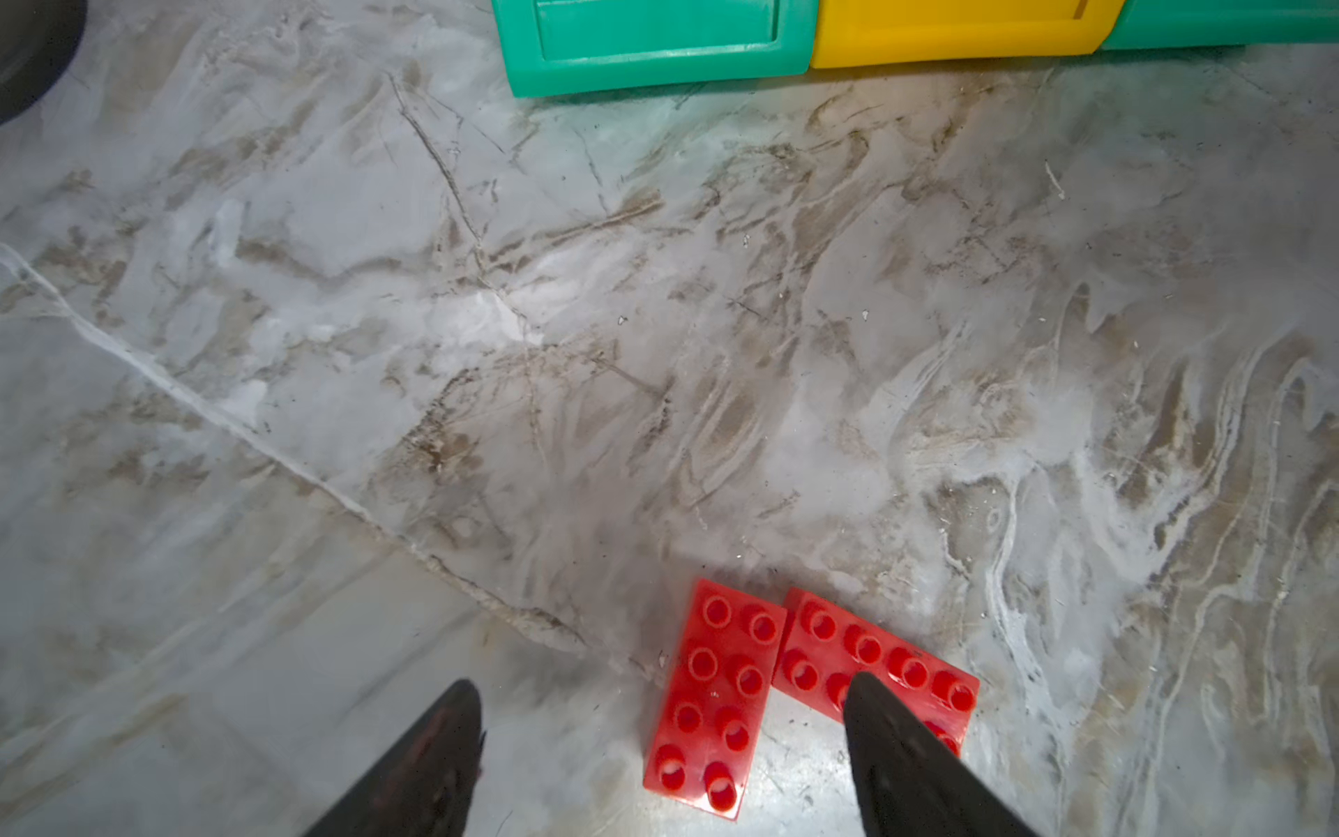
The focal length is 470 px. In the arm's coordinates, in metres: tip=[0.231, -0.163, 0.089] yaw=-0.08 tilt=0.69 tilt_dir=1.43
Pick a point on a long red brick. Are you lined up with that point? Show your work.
Long red brick: pixel (713, 699)
Going straight down, the gripper lands at: (650, 630)
Offset right in the image ~ 0.020 m
Offset up in the image ~ -0.017 m
Image right, in the arm's axes = (cos(yaw), sin(yaw)) = (cos(-0.08), sin(-0.08)) = (0.997, -0.080)
Image up, in the arm's axes = (-sin(yaw), cos(yaw)) = (0.080, 0.997)
Move = offset right * image right + offset up * image up = 0.020 * (0.997, -0.080) + (-0.017) * (0.080, 0.997) = (0.019, -0.019) m
Target = tip + move = (0.231, -0.163) + (0.019, -0.019) = (0.250, -0.182) m
Length of the move = sqrt(0.019**2 + (-0.019)**2) = 0.027 m
Lined up (within 0.02 m)? 0.027 >= 0.02, so no
